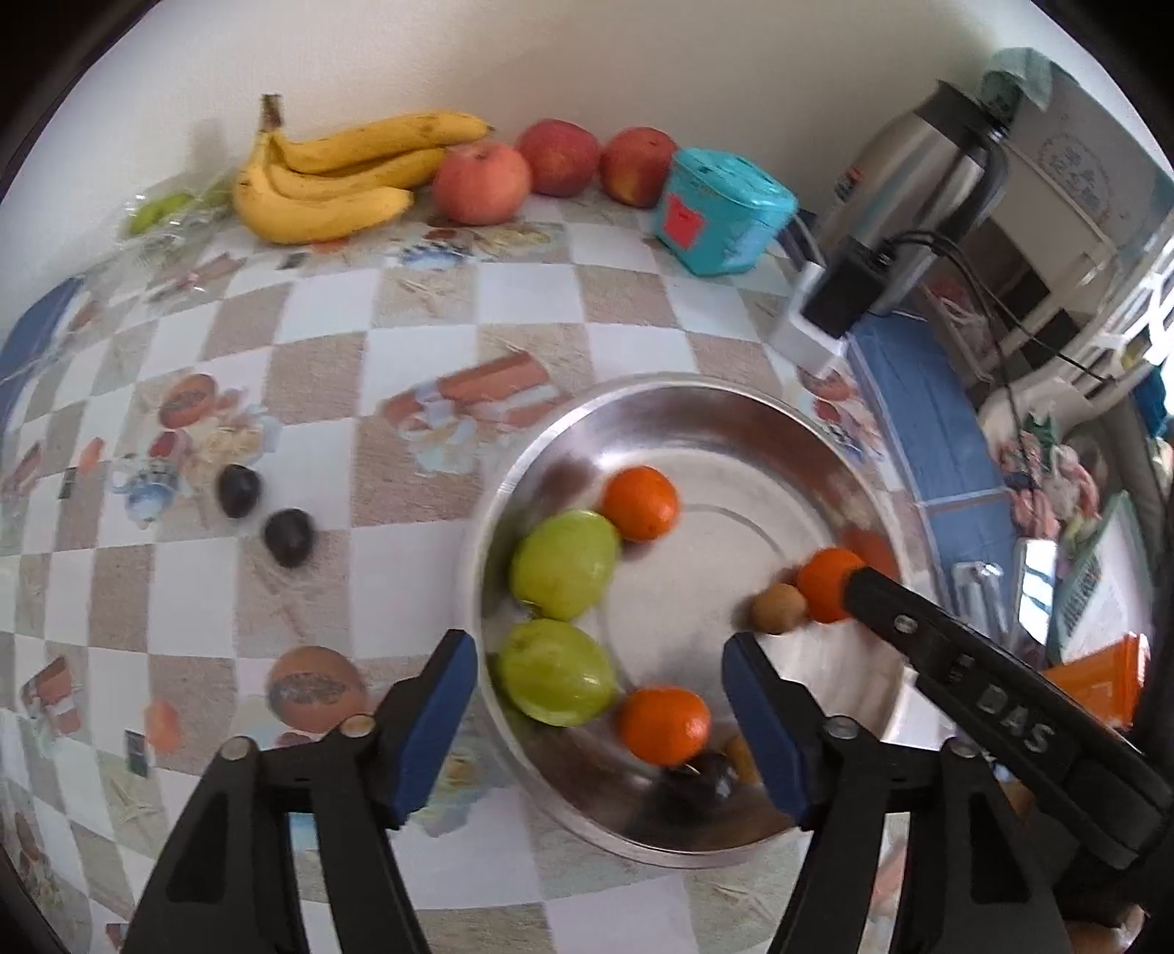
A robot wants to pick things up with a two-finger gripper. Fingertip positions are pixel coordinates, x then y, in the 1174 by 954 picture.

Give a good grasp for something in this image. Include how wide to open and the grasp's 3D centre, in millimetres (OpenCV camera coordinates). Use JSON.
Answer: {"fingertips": [[641, 672], [663, 772]], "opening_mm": 48, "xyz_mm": [25, 90, 182]}

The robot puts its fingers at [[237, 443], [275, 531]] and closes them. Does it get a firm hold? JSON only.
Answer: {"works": false, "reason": "blocked"}

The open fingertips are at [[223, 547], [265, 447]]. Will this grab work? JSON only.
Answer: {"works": true}

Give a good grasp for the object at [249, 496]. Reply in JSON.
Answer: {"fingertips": [[217, 534], [270, 458]]}

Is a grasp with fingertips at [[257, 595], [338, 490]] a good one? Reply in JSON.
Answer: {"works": true}

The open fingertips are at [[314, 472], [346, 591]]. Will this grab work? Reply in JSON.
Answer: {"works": false, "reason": "slips"}

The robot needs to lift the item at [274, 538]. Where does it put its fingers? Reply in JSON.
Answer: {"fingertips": [[268, 583], [322, 498]]}

